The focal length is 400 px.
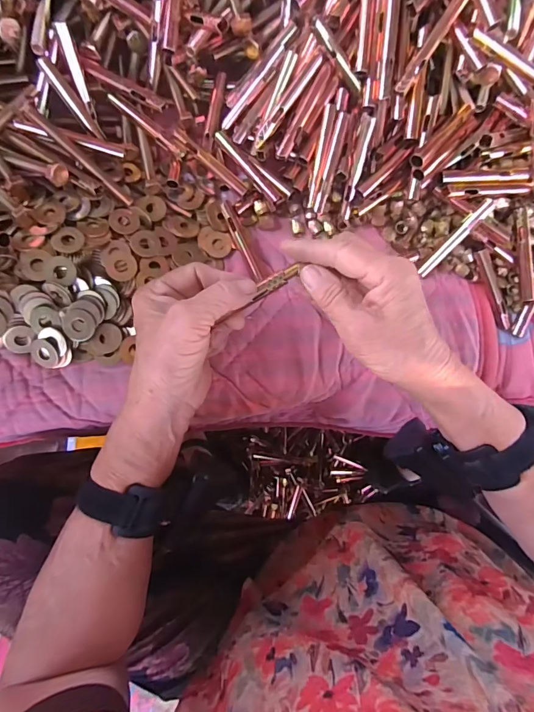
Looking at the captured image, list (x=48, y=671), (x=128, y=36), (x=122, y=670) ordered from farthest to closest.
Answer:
(x=128, y=36), (x=122, y=670), (x=48, y=671)

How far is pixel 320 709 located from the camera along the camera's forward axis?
22.8cm

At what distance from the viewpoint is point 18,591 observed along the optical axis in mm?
286

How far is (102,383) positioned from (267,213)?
21.2 cm

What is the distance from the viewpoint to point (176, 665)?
35.7 centimetres

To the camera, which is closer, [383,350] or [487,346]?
[383,350]

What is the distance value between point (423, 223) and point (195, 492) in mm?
319

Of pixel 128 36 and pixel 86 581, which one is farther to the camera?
pixel 128 36

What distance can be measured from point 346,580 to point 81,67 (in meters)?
0.48

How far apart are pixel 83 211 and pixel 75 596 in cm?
29.1

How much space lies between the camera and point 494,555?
0.41m

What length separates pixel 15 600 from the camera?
287mm

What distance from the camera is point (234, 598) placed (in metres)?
0.38

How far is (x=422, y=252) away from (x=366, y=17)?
19.4 cm

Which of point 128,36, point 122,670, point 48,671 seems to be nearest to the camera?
point 48,671

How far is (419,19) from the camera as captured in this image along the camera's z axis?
344mm

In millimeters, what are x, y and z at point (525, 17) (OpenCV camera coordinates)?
(207, -272, 321)

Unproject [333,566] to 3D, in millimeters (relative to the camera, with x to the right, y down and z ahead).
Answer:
(58, 184, 349)

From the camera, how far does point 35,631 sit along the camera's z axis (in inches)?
9.93

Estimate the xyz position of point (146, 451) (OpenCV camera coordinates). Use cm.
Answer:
(-8.0, 6.3, 26.5)

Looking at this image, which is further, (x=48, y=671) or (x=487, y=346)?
(x=487, y=346)

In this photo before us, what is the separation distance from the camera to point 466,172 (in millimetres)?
366

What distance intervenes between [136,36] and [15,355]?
29.3 centimetres
